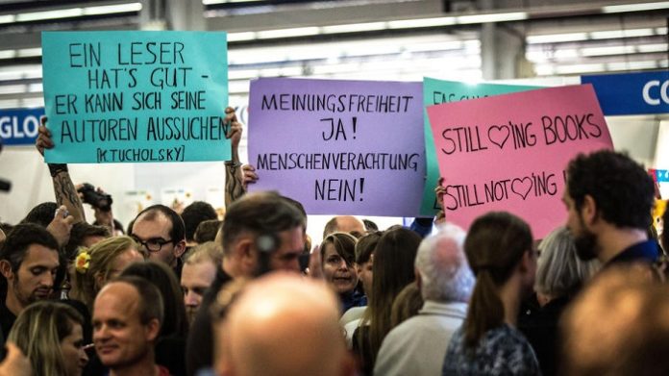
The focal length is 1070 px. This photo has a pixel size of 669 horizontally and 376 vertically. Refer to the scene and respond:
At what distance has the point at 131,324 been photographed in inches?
141

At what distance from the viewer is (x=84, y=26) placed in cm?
1303

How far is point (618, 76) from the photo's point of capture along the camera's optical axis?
7410 millimetres

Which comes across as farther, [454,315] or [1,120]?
[1,120]

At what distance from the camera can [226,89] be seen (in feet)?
19.8

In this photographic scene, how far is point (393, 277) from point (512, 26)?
26.1ft

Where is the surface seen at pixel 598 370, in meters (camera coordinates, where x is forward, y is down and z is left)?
(1.40, 0.24, -0.35)

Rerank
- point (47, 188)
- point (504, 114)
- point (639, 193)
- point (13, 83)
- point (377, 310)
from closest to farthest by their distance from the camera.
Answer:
point (639, 193) < point (377, 310) < point (504, 114) < point (47, 188) < point (13, 83)

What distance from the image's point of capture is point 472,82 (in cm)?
609

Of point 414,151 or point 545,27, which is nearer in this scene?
point 414,151

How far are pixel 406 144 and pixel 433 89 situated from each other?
344mm

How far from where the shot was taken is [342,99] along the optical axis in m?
6.00

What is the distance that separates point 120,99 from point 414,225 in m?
1.82

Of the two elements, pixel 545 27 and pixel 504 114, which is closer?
pixel 504 114

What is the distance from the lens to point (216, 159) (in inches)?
233

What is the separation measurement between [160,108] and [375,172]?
128 centimetres

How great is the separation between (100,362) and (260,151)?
2248 mm

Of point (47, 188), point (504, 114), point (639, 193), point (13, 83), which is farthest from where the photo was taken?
point (13, 83)

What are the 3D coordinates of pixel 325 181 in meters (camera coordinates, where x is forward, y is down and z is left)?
(5.91, -0.04, 0.05)

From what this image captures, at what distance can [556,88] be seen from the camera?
529cm

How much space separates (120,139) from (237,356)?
4664mm

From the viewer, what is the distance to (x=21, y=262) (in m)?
4.82

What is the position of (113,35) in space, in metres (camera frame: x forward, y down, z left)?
(6.11, -0.87, 1.26)
